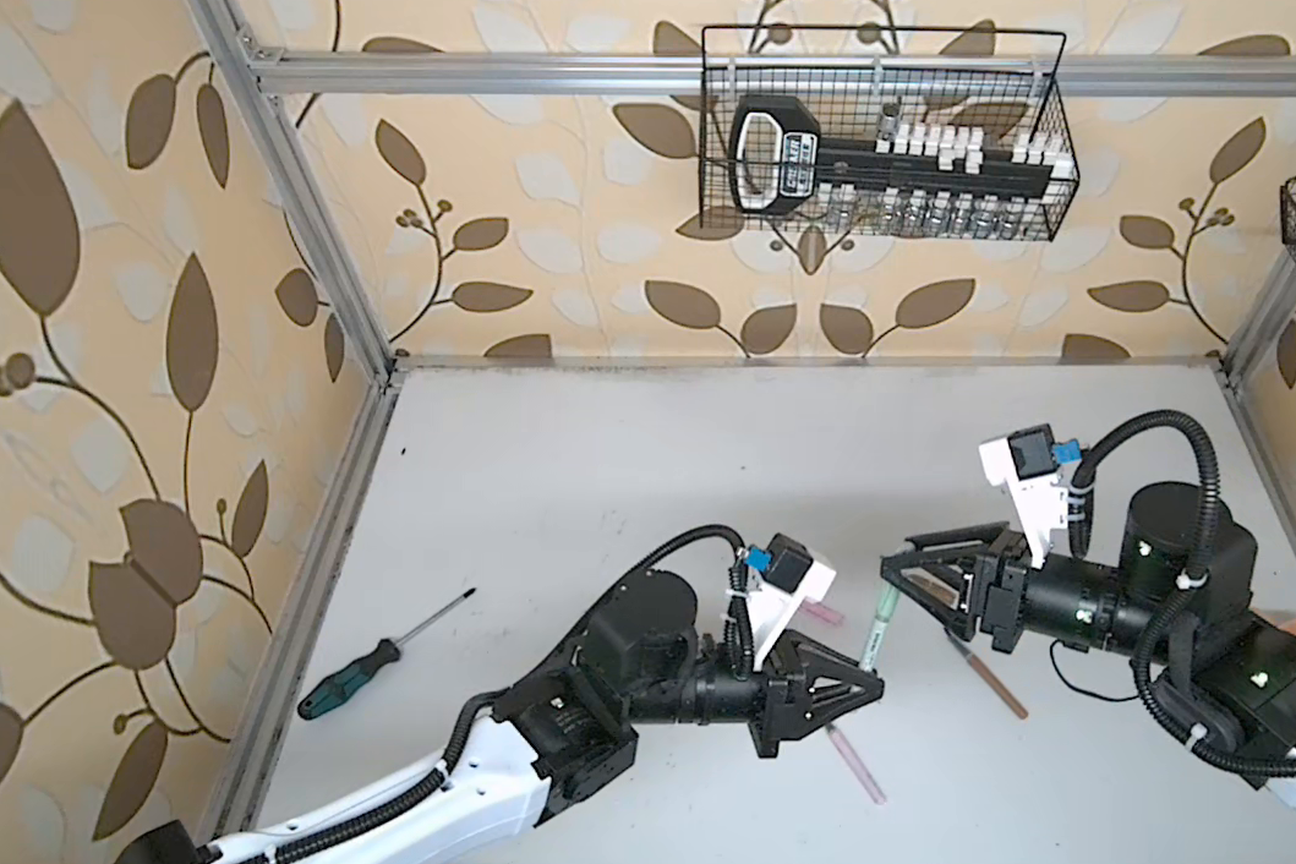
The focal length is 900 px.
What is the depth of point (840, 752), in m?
0.886
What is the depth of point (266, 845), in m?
0.460
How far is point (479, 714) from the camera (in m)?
0.573
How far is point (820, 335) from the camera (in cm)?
123.4
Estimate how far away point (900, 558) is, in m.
0.637
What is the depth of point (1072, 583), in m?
0.595
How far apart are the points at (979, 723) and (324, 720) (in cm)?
66.2
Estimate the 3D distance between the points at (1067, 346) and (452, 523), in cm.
84.3
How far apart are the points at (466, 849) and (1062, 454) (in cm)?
44.7
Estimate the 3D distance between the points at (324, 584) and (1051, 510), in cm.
82.8
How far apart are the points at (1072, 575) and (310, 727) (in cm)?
76.0
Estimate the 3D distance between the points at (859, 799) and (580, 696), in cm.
36.4
